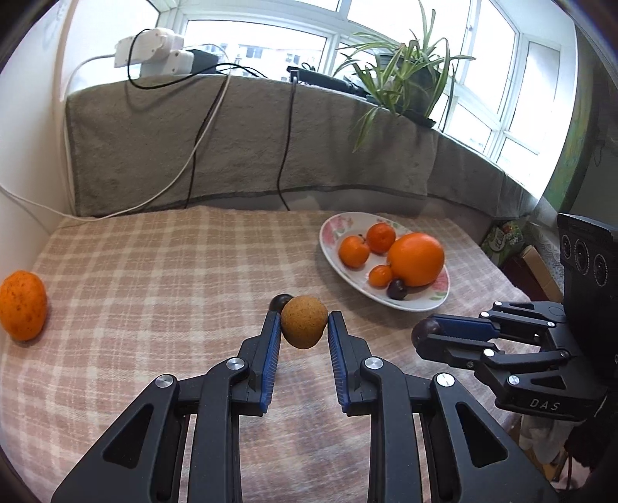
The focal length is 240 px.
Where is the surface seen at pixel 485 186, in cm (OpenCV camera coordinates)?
(51.8, -20.2, 51.3)

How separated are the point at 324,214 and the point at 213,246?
0.633 ft

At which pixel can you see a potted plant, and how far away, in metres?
(401, 81), 0.216 metres

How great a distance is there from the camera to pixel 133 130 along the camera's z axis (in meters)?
0.224

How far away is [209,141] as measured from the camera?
28.1 centimetres

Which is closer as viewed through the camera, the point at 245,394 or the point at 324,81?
the point at 245,394

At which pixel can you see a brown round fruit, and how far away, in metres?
(303, 326), 0.109 metres

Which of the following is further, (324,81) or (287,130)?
(324,81)

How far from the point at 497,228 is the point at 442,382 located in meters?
0.919

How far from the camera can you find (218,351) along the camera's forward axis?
175mm

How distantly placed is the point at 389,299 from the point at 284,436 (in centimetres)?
18.1

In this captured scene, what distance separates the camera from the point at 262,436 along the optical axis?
0.128 m

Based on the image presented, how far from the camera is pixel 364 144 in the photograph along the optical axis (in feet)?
1.171

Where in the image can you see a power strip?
(154, 52)

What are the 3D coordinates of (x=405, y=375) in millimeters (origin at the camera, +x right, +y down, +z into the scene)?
(35, 41, 70)

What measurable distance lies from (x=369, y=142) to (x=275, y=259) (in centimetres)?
25.3

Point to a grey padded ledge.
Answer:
(247, 143)

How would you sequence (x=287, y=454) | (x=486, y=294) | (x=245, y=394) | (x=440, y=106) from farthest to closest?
(x=440, y=106) → (x=486, y=294) → (x=287, y=454) → (x=245, y=394)

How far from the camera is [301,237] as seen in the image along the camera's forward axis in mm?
321

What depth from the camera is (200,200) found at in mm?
333

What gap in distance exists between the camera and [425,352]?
132 mm
